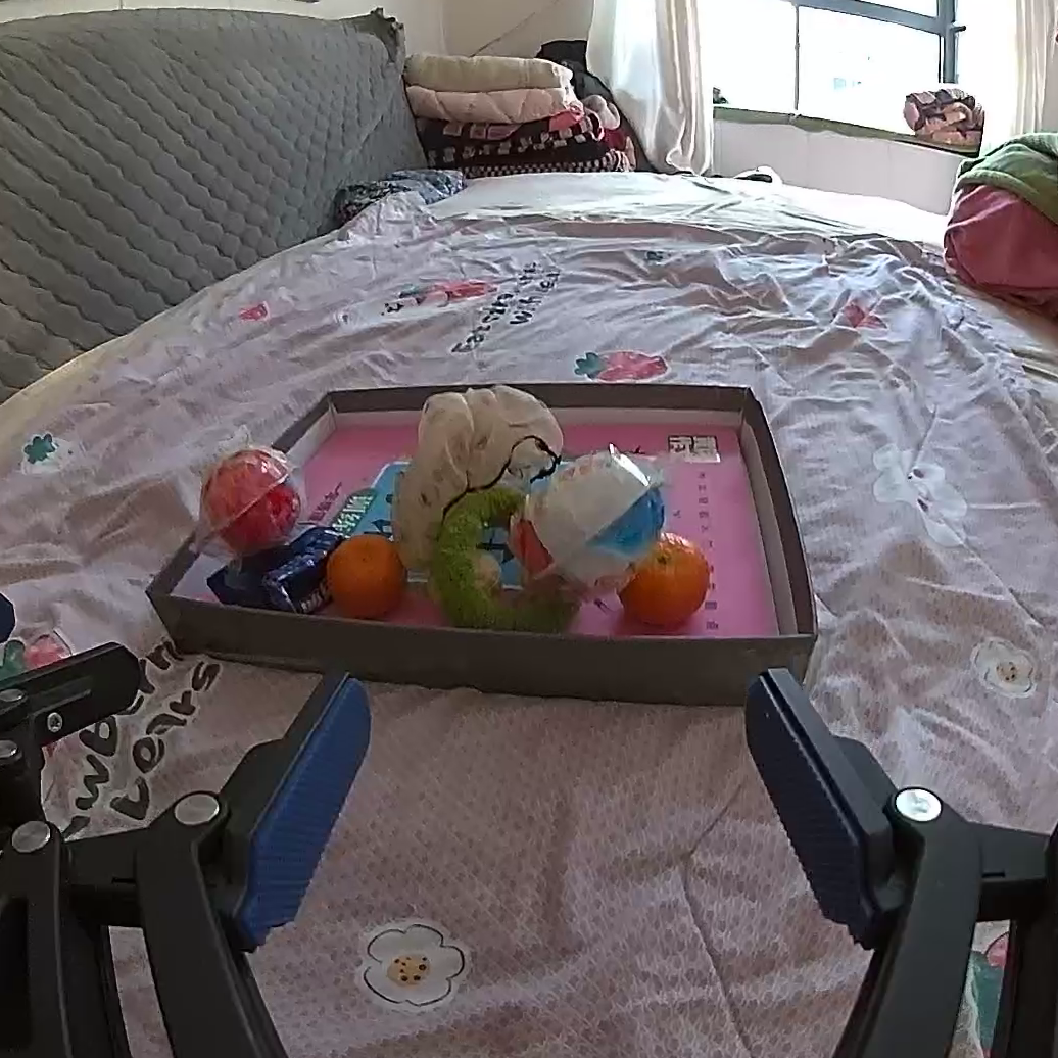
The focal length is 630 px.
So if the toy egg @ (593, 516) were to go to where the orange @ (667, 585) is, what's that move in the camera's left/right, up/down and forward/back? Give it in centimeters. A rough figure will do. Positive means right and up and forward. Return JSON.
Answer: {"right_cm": 3, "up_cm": -3, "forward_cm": 3}
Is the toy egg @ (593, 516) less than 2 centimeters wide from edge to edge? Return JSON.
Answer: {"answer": false}
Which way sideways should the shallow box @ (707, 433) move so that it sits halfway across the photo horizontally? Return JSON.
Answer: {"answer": "left"}
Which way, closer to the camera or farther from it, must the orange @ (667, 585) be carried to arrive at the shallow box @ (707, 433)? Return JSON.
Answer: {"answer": "farther"}
